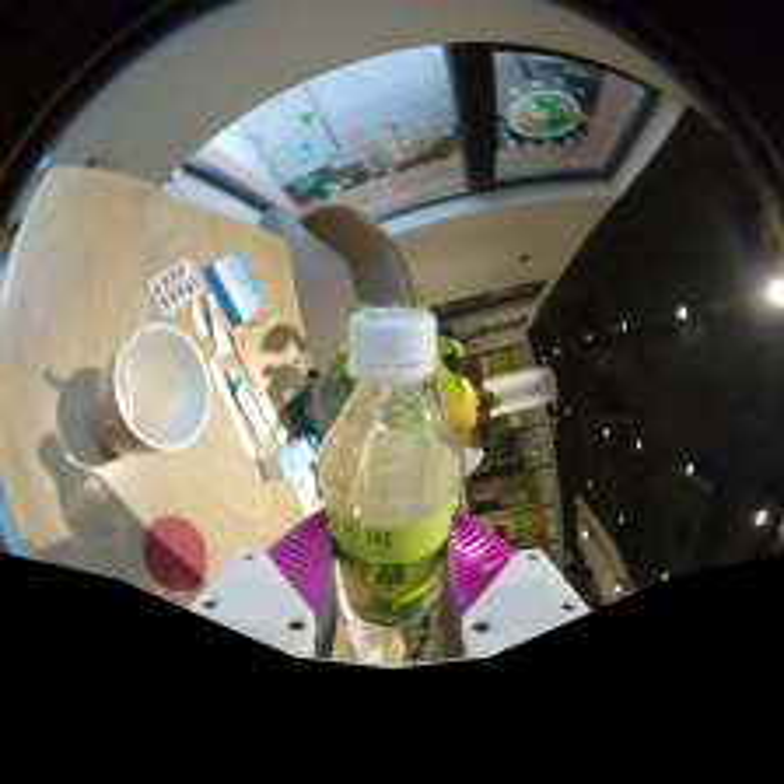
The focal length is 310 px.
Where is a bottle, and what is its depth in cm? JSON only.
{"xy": [390, 460], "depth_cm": 9.0}
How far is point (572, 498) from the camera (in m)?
4.990
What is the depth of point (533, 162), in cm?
117.3
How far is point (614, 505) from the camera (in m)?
3.451
